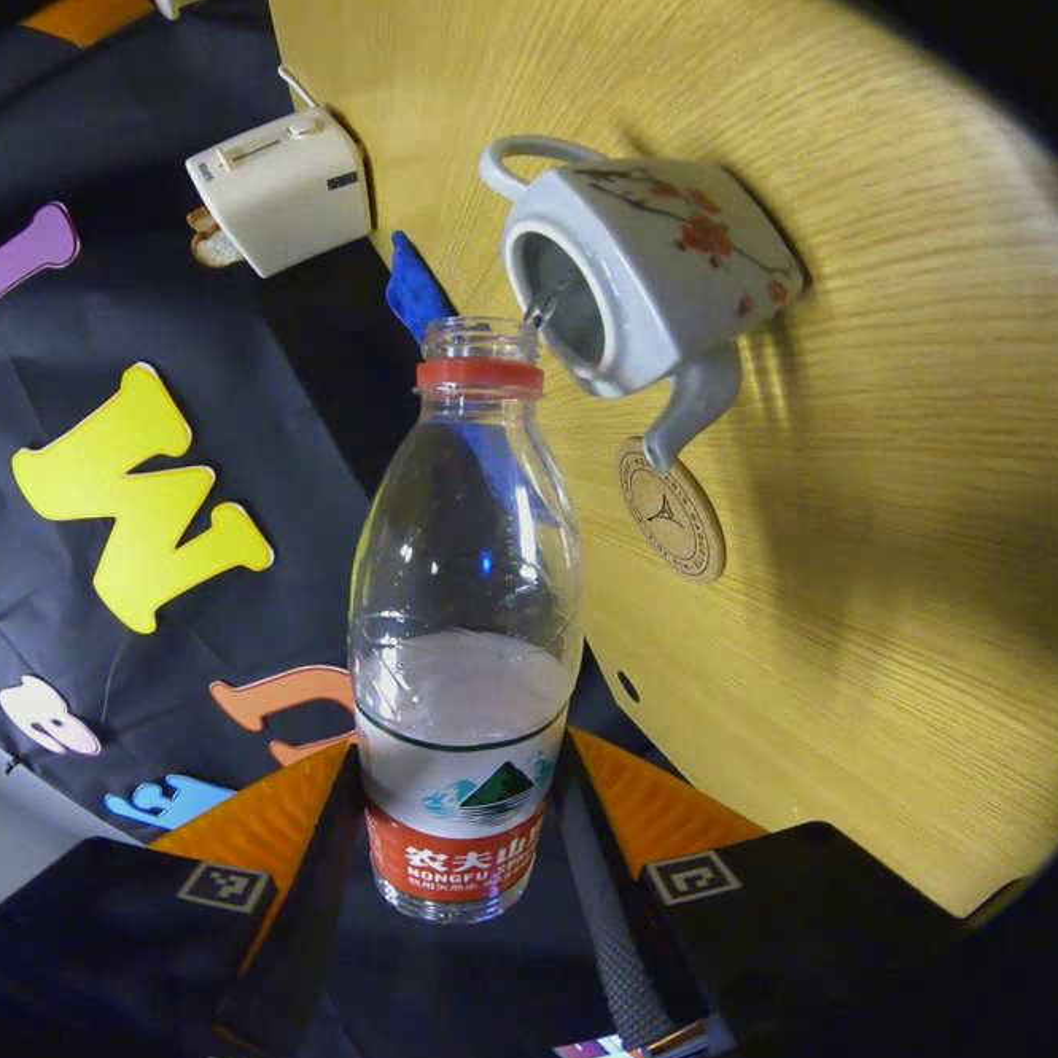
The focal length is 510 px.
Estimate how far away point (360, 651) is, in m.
0.112
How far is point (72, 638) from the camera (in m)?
0.667
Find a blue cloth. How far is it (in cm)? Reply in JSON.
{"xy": [420, 304], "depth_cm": 49.9}
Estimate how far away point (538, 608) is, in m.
0.106
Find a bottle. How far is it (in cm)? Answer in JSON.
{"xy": [462, 622], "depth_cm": 10.2}
